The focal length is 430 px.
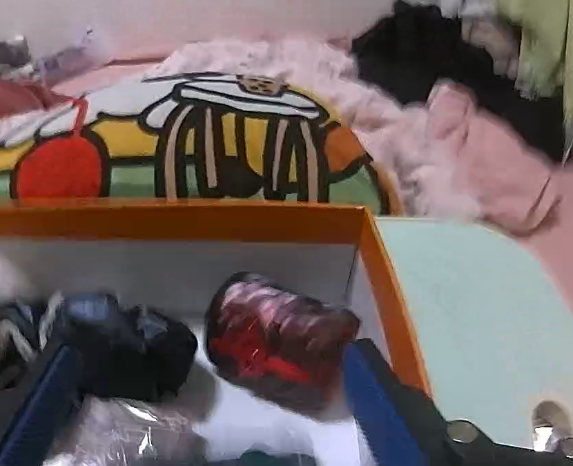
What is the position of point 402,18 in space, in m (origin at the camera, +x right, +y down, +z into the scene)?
(0.397, -0.674, 1.206)

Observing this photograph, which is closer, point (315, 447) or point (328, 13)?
point (315, 447)

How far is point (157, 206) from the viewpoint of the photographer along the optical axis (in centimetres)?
19.1

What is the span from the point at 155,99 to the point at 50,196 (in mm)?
126

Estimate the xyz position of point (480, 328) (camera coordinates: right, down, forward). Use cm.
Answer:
(12.1, 5.7, 23.8)

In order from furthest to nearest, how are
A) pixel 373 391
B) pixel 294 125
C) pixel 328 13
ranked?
1. pixel 328 13
2. pixel 294 125
3. pixel 373 391

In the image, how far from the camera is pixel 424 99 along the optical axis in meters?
0.973

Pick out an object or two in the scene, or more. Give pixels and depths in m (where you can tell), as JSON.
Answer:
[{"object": "clear plastic bag", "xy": [132, 462]}, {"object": "shiny red packet", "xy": [277, 344], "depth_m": 0.178}]

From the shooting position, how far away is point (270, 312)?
182 millimetres

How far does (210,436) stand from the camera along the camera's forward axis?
174 millimetres

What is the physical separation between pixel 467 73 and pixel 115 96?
105.7cm

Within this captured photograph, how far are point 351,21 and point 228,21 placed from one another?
1.417 feet

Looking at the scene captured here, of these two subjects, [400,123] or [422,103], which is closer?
[400,123]

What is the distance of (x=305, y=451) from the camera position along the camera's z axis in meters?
0.172

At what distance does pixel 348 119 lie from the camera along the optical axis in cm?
68.0

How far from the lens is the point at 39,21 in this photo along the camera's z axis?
1201 millimetres

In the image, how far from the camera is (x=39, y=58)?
1276 millimetres

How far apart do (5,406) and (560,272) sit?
706mm
